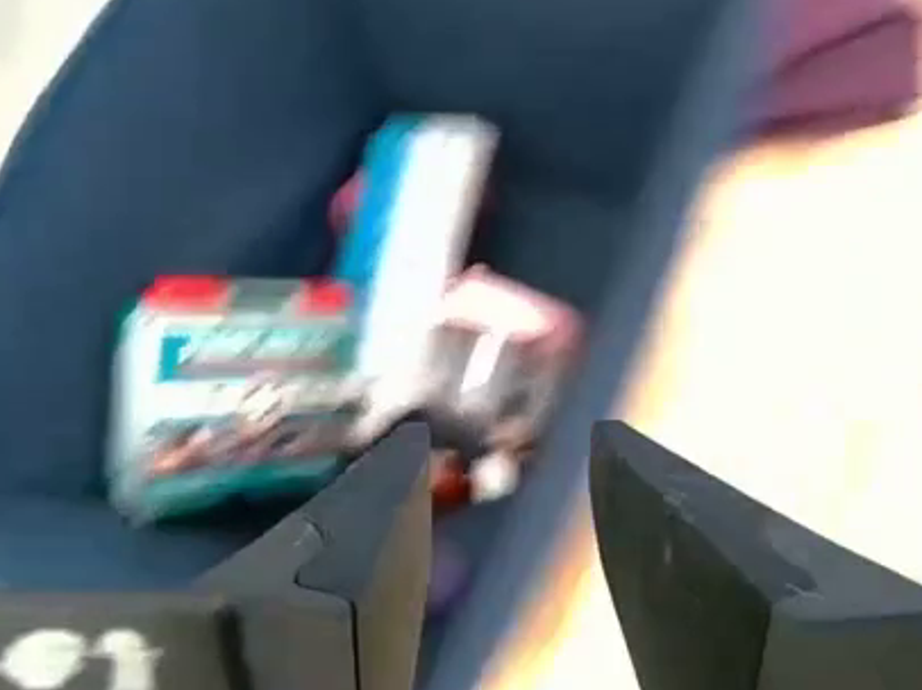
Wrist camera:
the box near [230, 393] depth (from camera): 41.1 cm
the box near [230, 393] left-right offset: 13.5 cm to the left
